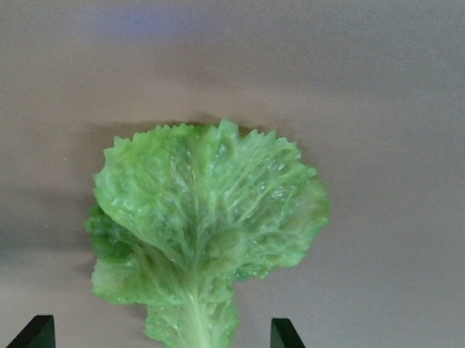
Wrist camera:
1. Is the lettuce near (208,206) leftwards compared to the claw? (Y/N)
N.
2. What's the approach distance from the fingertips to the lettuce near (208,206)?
0.7 centimeters or so.
